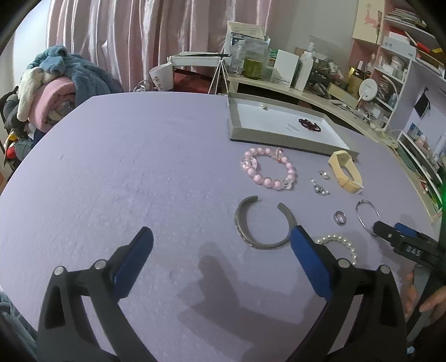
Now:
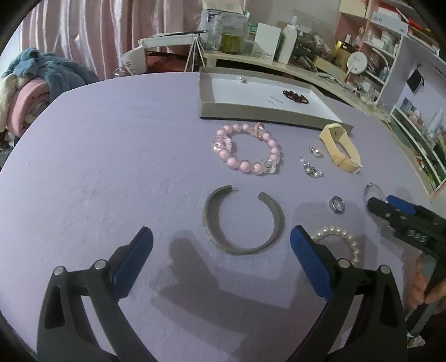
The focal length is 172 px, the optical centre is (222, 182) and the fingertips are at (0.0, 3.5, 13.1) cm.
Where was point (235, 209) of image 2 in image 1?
[259, 215]
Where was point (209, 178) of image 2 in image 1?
[239, 189]
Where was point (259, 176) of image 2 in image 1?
[278, 191]
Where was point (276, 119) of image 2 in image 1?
[293, 145]
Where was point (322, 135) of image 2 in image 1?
[330, 160]
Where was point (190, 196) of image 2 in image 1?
[224, 202]
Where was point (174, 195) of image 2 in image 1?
[211, 200]
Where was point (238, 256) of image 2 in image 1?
[260, 250]
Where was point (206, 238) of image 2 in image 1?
[237, 235]
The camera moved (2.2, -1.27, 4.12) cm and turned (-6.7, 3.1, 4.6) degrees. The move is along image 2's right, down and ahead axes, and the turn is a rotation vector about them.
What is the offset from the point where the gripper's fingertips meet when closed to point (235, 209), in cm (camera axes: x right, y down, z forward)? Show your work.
Same point in image 1: (259, 215)
Lens distortion: small
Corrected for the turn = (259, 215) rotated by (6.7, -3.1, -4.6) degrees = (251, 192)
Parallax in y = 192 - 209 = -17 px
Pixels from centre = 192 - 182 = 10 px
Depth = (focal length * move down - pixels from centre * move ahead) / parallax = (172 * (-1.27) - 10 * 4.12) / (-17) = (-218.44 - 41.2) / (-17) = -259.64 / (-17) = 15.3 cm
Right of the camera = (x - centre x) * depth / focal length = (235 - 222) * 15.3 / 172 = 1.2 cm
Down from the camera = (y - centre y) * depth / focal length = (209 - 182) * 15.3 / 172 = 2.4 cm
From the fingertips = (right, down, depth) - fingertips = (1.2, 2.4, 15.3) - (0.0, 3.5, 13.1) = (1.2, -1.1, 2.2) cm
Between the fingers? no
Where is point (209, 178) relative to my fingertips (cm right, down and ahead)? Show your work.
Same point in image 1: (239, 189)
Lens distortion: small
Corrected for the turn = (239, 189) rotated by (6.7, -3.1, -4.6) degrees = (229, 168)
Parallax in x = 229 - 209 = 20 px
Pixels from centre = 229 - 222 = 7 px
Depth = (focal length * move right - pixels from centre * move ahead) / parallax = (172 * 2.2 - 7 * 4.12) / 20 = (378.4 - 28.84) / 20 = 349.56 / 20 = 17.5 cm
Right of the camera = (x - centre x) * depth / focal length = (209 - 222) * 17.5 / 172 = -1.3 cm
Down from the camera = (y - centre y) * depth / focal length = (178 - 182) * 17.5 / 172 = -0.4 cm
From the fingertips = (right, down, depth) - fingertips = (-1.3, -0.4, 17.5) - (0.0, 3.5, 13.1) = (-1.3, -3.9, 4.4) cm
Between the fingers? no
